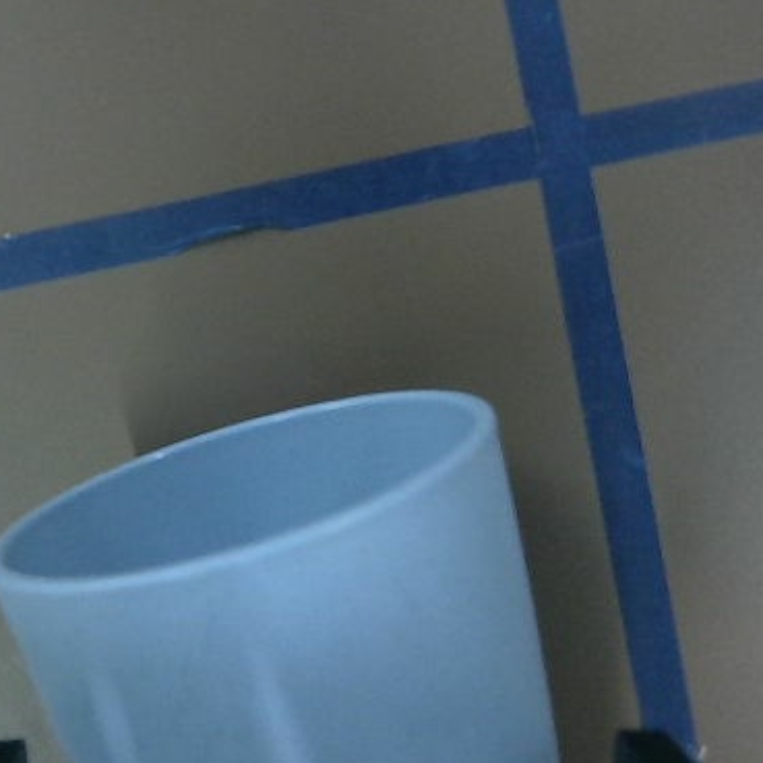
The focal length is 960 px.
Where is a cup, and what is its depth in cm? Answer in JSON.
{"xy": [273, 627], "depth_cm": 11.6}
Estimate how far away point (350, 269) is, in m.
0.18
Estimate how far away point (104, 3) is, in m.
0.18
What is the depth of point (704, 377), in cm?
18.5
